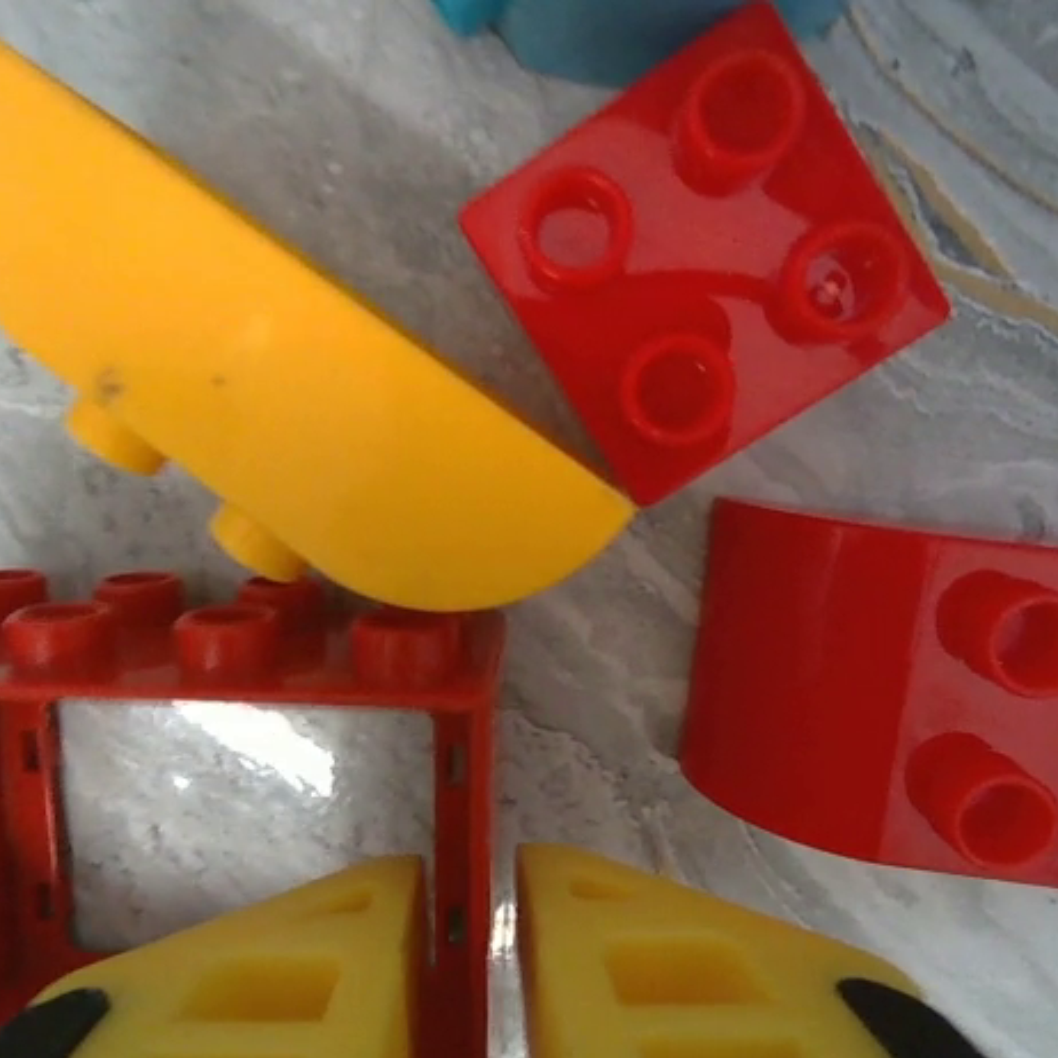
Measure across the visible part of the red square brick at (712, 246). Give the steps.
Actual size: about 3.1 cm
Endpoints: (538, 353), (861, 156)
Size in the image = sqrt((861 - 538)^2 + (353 - 156)^2) = 378 px
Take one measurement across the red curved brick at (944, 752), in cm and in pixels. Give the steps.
Actual size: about 3.1 cm
Endpoints: (929, 869), (972, 538)
Size in the image = sqrt((972 - 929)^2 + (869 - 538)^2) = 334 px
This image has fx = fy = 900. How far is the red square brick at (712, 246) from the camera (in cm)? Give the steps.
Distance = focal length * actual size / size in the image = 900 * 3.1 / 378 = 7.4 cm
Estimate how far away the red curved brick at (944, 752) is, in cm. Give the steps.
Distance = focal length * actual size / size in the image = 900 * 3.1 / 334 = 8.4 cm
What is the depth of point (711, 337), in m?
0.078
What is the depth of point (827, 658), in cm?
8.4
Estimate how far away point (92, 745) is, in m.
0.110
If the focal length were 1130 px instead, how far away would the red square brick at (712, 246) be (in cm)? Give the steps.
Distance = focal length * actual size / size in the image = 1130 * 3.1 / 378 = 9.3 cm
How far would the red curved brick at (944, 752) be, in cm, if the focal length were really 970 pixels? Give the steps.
Distance = focal length * actual size / size in the image = 970 * 3.1 / 334 = 9.0 cm
